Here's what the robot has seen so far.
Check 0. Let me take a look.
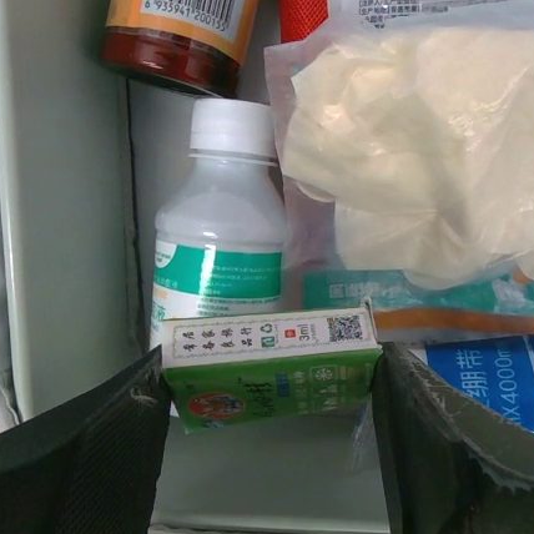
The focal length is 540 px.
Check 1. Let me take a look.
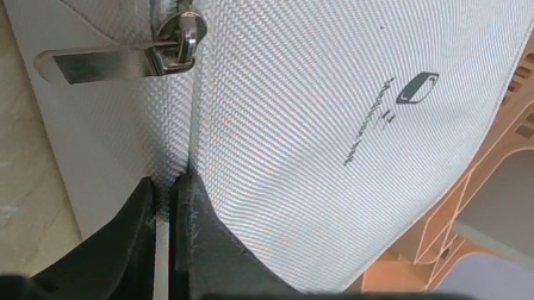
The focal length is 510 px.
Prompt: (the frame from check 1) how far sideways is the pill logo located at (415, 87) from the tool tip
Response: That's 9.0 cm right.

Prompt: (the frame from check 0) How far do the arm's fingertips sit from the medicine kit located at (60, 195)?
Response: My estimate: 7.8 cm.

